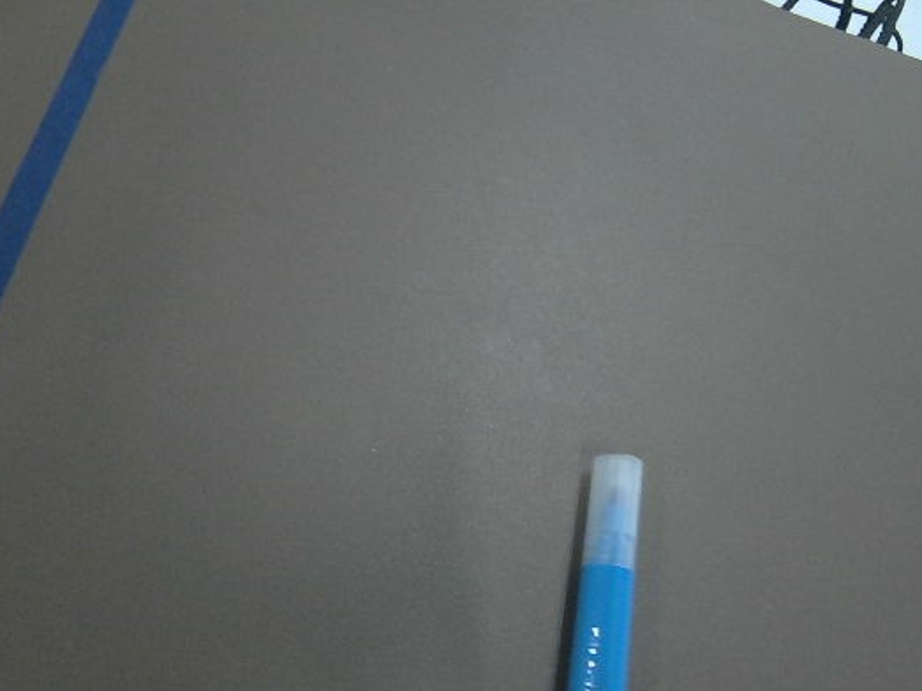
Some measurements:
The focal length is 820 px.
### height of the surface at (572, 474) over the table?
0 mm

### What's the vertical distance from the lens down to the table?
228 mm

